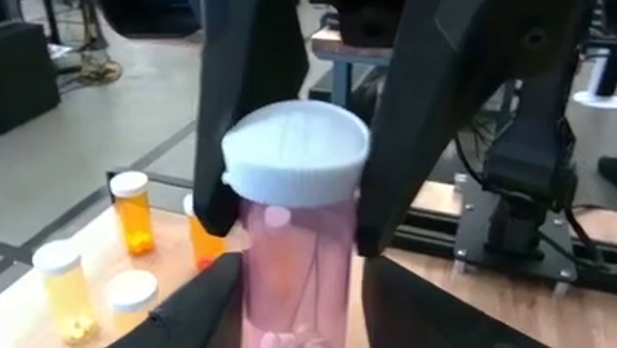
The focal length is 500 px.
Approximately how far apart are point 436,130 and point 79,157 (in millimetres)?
2908

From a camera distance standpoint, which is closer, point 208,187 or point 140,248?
point 208,187

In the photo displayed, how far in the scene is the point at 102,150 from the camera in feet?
9.094

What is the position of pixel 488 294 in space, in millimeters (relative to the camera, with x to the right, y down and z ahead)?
(196, 133, 559)

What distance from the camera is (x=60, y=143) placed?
282.9 cm

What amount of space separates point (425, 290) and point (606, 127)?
131.75 inches

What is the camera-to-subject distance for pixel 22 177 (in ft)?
8.114

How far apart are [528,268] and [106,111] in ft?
10.396

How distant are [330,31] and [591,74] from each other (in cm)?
259.7

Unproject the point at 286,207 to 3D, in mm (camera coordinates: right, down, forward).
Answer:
(-4, 6, 87)

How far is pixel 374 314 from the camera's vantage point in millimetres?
96

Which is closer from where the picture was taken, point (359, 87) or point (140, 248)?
point (140, 248)

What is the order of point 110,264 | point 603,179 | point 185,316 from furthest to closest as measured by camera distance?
point 603,179 → point 110,264 → point 185,316

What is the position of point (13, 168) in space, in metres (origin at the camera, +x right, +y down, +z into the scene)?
(-1.605, -0.031, 2.573)

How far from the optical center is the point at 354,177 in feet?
0.289

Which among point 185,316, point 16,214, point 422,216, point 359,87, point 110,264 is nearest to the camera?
point 185,316

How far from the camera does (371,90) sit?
1884mm

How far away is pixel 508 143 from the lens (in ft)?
1.753

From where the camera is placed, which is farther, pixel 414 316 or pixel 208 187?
pixel 208 187

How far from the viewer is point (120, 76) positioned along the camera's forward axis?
387.9 cm

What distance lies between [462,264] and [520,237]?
70mm

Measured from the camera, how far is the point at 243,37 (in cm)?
10.5

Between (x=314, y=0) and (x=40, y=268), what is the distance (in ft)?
0.712
